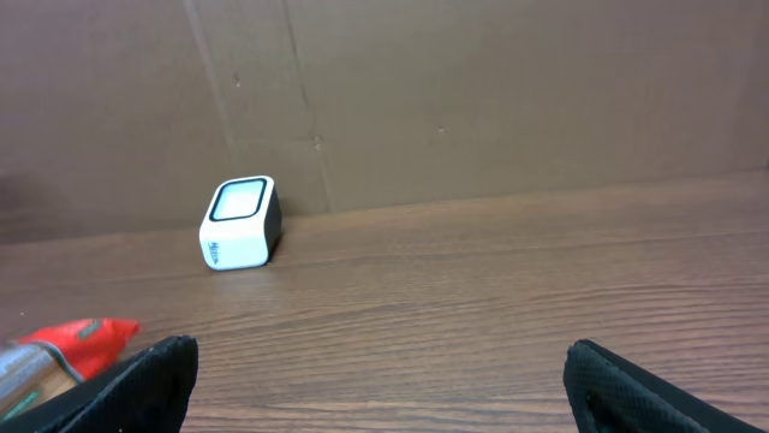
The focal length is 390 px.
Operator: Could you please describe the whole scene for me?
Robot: A small white and black box-shaped device with a rounded square panel on top sits near the back of a brown wood-grain surface, in front of a plain brownish backing. At the lower left, a shiny red packet is partly in view. The two dark fingers of a gripper reach in from the bottom corners, with nothing held between them.
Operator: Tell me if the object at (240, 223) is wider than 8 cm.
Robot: yes
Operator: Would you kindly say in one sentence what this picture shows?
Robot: A gripper's view of a wooden-looking surface with a small white and black device towards the back and a partly visible red packet at the lower left.
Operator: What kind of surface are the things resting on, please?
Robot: A brown wood-grain surface
